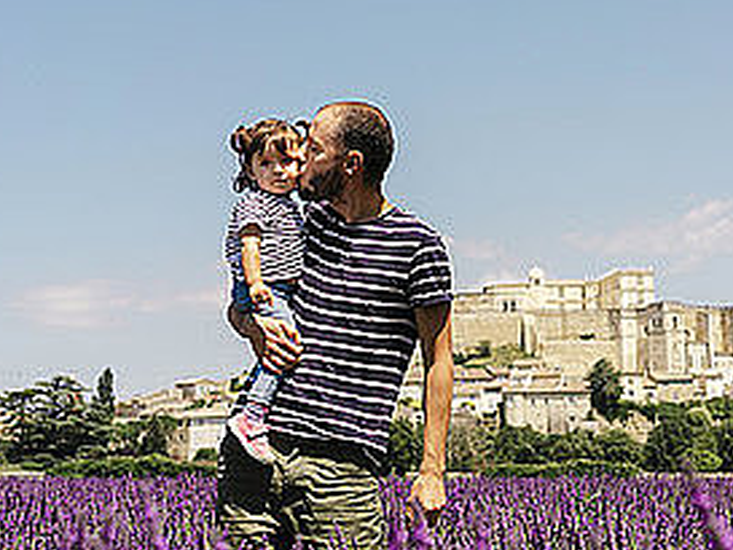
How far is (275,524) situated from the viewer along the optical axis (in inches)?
146

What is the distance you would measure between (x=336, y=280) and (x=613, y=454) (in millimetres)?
23745

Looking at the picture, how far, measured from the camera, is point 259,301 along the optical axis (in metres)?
3.89

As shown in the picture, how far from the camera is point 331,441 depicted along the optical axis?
12.0 ft

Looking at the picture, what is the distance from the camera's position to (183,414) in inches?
2953

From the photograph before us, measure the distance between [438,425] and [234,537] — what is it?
25.9 inches

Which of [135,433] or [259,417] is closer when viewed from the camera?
[259,417]

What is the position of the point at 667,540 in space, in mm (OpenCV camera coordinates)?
(1198, 1061, 5570)

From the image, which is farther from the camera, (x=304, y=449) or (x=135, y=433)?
(x=135, y=433)

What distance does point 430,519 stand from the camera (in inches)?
135

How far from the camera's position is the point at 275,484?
3.67m

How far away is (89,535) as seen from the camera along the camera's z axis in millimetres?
2146

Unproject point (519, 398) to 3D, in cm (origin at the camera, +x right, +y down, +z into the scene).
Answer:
(862, 696, 7912)

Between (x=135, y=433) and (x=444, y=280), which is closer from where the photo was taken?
(x=444, y=280)

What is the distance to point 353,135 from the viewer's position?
356 cm

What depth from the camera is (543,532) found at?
18.5 ft

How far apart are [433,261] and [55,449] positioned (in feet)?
73.2

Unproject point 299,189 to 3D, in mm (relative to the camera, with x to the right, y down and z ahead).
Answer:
(-183, -236, 3898)

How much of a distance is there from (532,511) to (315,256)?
124 inches

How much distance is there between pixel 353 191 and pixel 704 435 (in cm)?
2685

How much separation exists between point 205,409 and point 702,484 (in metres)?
75.6
